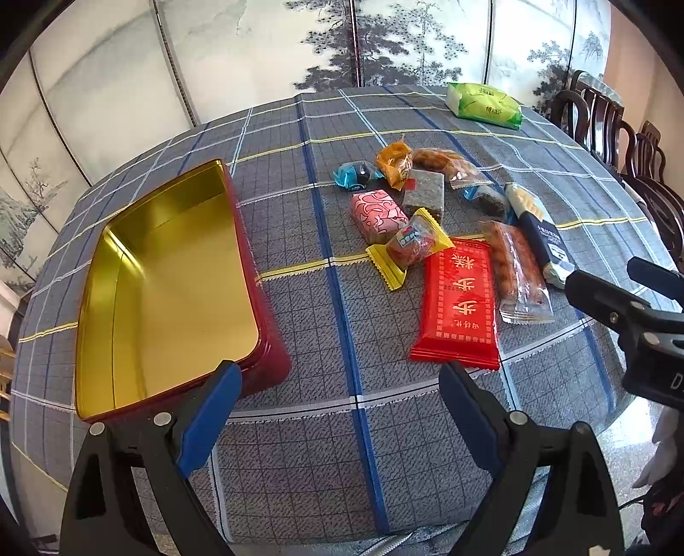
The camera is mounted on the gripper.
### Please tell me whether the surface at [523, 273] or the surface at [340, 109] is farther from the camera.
The surface at [340, 109].

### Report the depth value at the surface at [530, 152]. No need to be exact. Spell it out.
Thirty centimetres.

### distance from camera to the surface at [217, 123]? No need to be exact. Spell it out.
Forty-five centimetres.

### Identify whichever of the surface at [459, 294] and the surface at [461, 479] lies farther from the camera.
The surface at [459, 294].

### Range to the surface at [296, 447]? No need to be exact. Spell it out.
Fourteen centimetres.

